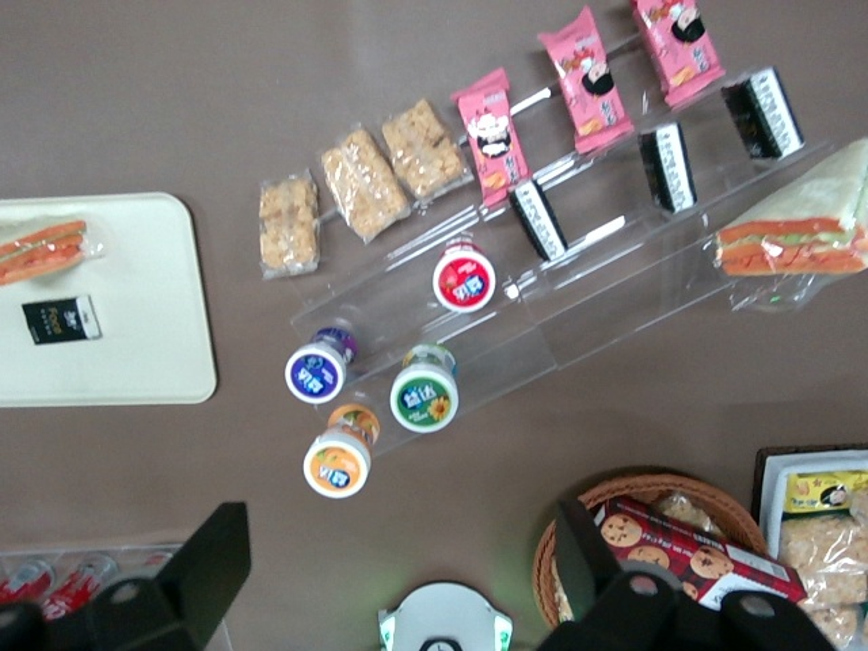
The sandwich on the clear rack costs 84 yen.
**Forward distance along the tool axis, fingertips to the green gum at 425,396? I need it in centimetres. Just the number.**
26.6

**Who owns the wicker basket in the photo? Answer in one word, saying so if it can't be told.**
Unknown

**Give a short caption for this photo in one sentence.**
Packaged snacks, sandwiches and small round-lidded containers are set out on a brown surface beneath a robot gripper.

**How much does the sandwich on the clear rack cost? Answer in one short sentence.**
The sandwich costs 84 yen.

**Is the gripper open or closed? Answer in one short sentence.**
The gripper is open, with its two black fingers spread wide apart.

